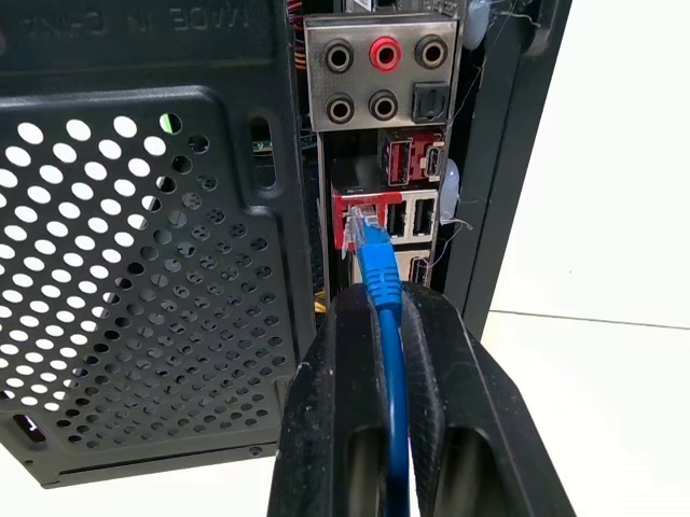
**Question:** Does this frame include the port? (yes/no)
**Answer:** yes

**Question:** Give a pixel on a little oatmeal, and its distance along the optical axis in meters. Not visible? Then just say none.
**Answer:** none

